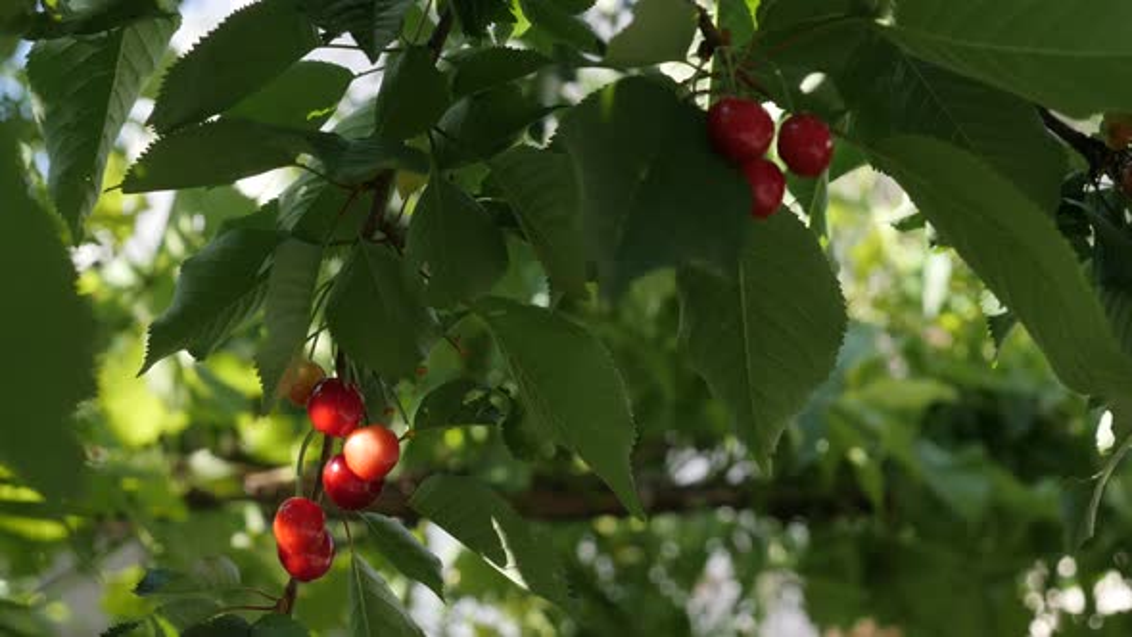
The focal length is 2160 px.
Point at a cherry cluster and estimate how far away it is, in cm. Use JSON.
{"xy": [338, 472], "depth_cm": 77.8}
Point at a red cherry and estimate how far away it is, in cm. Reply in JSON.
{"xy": [739, 129], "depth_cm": 62.0}
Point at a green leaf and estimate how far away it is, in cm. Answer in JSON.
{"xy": [764, 329], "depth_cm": 71.8}
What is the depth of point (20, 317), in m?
0.490
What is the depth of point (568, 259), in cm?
69.7
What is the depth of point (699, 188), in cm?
59.9
